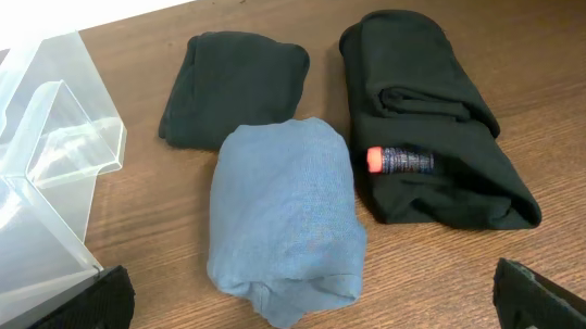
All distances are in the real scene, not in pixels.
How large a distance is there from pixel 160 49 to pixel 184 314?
35.6cm

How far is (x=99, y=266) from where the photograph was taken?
10.07 inches

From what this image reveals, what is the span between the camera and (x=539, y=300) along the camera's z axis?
0.07 metres

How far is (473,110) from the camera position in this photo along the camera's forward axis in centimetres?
26.3

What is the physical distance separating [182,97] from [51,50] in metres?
0.11

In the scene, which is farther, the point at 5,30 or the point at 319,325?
the point at 5,30

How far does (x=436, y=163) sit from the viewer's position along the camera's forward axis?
23.8 centimetres

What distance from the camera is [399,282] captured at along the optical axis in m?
0.22

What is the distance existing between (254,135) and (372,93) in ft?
0.32

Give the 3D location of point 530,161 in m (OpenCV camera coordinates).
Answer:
(0.187, -0.003, 0.272)

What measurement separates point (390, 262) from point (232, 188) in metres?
0.12

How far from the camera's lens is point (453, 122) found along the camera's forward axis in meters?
0.25

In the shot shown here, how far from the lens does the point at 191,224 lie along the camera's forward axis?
272mm

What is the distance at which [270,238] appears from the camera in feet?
0.62

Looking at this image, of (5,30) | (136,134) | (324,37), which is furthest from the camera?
(5,30)

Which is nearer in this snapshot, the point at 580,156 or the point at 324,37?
the point at 580,156

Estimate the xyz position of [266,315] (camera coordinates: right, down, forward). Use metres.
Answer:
(-0.015, 0.087, 0.204)

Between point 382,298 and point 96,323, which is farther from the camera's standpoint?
point 382,298

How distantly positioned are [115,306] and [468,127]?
24.2 cm

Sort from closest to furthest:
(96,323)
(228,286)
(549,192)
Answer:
(96,323) < (228,286) < (549,192)

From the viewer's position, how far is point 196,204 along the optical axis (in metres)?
0.28

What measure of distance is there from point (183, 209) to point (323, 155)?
0.435 ft

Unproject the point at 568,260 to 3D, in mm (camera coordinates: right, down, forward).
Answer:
(174, 60, 219)
